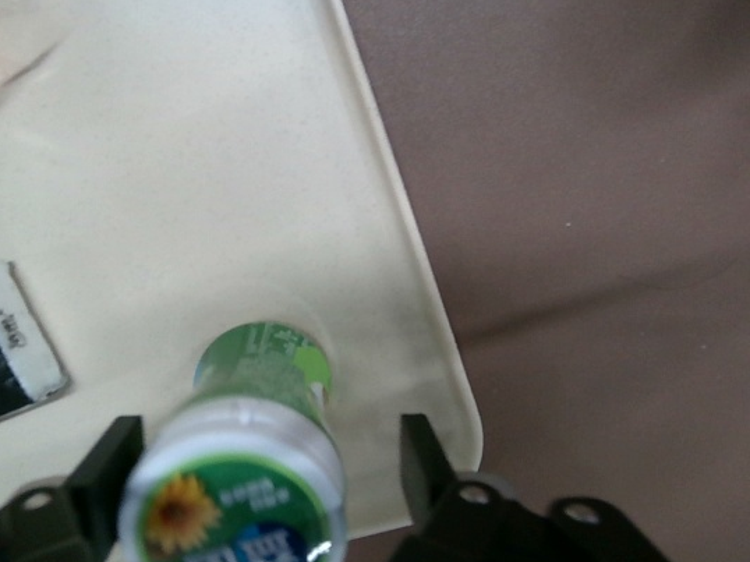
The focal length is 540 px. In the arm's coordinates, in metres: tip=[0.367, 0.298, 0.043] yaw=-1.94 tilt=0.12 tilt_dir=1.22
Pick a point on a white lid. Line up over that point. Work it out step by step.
White lid: pixel (233, 511)
Going straight down, the gripper lands at: (276, 428)
Error right in the picture ≈ -0.002 m
Error up in the picture ≈ -0.002 m
Picture right, in the arm's axes = (cos(yaw), sin(yaw)) = (cos(-1.94), sin(-1.94)) = (-0.361, -0.933)
Picture up, in the arm's axes = (-sin(yaw), cos(yaw)) = (0.933, -0.361)
Move = error right × picture right + error up × picture up = -0.002 × (-0.361, -0.933) + (-0.002) × (0.933, -0.361) = (-0.001, 0.003) m
Goal = tip + move = (0.367, 0.298) + (-0.001, 0.003) = (0.366, 0.301) m
Length of the move = √((-0.001)² + 0.003²) = 0.003 m
Lined up before moving (within 0.02 m)? 0.003 < 0.02, so yes
